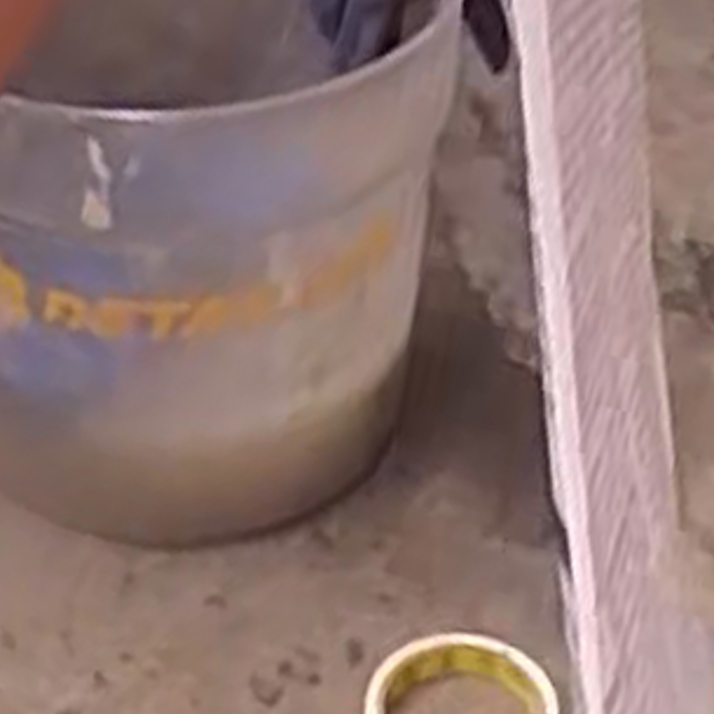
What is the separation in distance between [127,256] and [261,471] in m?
0.247

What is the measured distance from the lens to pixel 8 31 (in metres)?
0.387

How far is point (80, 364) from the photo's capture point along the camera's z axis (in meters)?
0.929

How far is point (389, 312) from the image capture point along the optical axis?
0.963 meters

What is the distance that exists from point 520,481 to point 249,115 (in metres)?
0.309

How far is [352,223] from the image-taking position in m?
0.905

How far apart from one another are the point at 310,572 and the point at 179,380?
0.479 ft

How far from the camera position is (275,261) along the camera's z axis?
0.897 m

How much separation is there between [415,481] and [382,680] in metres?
0.153

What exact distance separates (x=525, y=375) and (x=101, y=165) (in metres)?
0.360

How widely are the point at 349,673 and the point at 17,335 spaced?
240mm

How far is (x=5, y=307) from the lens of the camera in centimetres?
93.1

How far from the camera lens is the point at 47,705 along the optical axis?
3.119 feet

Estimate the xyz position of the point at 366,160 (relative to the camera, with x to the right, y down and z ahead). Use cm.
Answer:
(0.5, -9.4, 88.5)

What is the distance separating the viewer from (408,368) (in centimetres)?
111.2

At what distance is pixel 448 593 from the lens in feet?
3.286

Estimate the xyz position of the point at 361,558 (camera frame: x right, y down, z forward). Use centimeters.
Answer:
(0.2, 10.8, 102.3)

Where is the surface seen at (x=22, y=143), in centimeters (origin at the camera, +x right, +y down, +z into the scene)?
(-15.2, -9.6, 83.3)
